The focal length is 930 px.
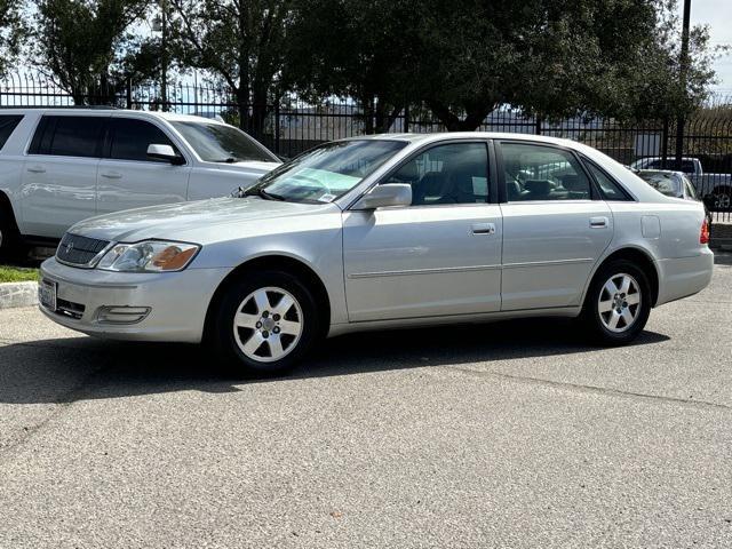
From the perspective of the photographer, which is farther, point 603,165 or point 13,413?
point 603,165

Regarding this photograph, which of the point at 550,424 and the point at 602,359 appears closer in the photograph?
the point at 550,424

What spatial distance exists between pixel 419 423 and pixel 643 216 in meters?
3.14

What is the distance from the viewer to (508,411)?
217 inches

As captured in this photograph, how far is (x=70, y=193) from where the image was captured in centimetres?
1052

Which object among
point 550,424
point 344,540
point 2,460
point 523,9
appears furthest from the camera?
point 523,9

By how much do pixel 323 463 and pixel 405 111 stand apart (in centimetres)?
1588

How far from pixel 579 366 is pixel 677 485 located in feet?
7.84

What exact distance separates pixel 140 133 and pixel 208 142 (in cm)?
77

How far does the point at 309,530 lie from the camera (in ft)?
12.3

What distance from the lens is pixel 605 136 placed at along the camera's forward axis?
67.5 feet

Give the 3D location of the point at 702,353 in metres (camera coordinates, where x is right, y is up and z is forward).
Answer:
(2.64, -0.62, 7.29)

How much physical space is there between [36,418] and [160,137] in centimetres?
583

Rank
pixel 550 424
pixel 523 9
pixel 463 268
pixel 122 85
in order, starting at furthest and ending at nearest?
pixel 122 85, pixel 523 9, pixel 463 268, pixel 550 424

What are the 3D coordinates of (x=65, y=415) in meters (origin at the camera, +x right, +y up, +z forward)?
(-1.68, -0.79, 5.18)

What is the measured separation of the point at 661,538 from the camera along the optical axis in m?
3.77

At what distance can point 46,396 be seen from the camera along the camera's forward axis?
5562mm

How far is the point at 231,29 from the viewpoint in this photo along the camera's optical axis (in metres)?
29.7

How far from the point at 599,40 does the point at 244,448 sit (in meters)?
16.9

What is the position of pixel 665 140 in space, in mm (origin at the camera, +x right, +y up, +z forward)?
(6549, 2943, 20328)

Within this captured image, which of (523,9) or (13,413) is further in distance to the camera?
(523,9)

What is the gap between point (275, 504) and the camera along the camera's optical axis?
3.99m

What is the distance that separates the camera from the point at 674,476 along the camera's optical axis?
4484 millimetres
